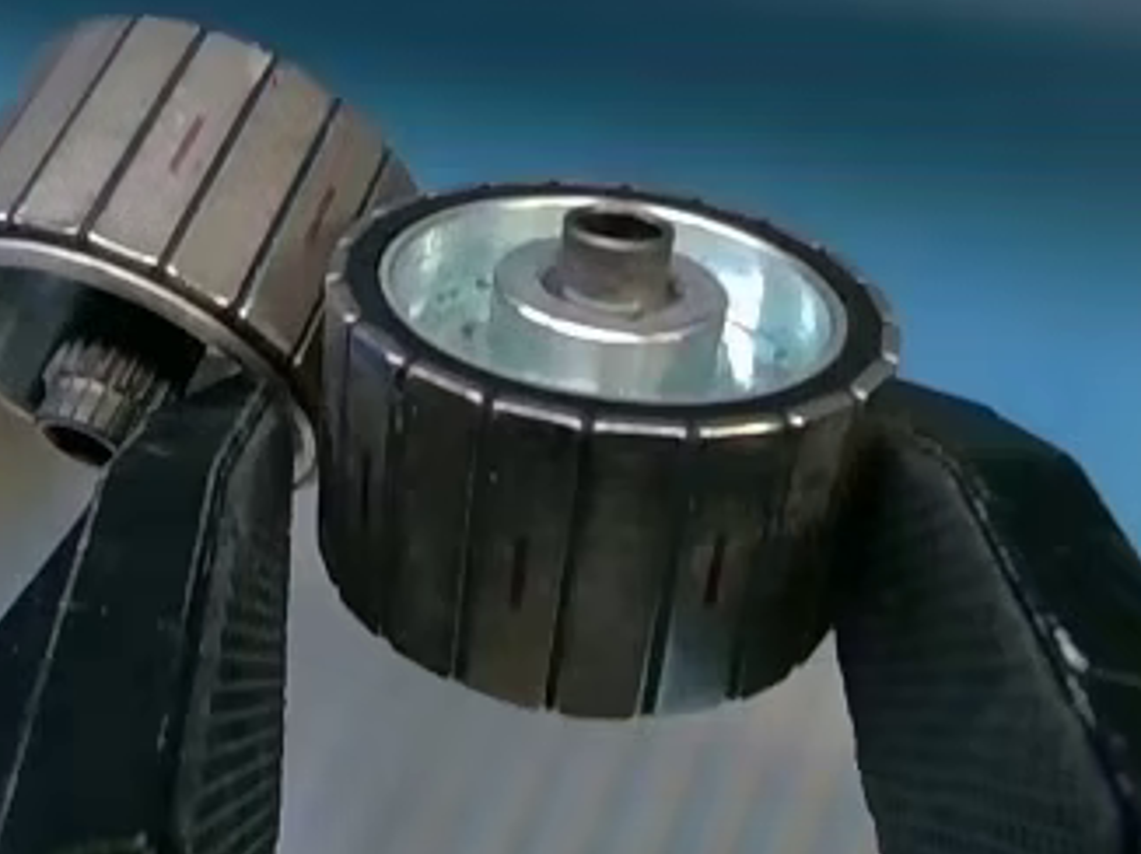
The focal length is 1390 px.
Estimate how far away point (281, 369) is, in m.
0.096
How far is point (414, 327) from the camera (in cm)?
8.6
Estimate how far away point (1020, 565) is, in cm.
6.9
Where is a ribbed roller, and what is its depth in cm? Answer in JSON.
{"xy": [589, 439], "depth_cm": 7.7}
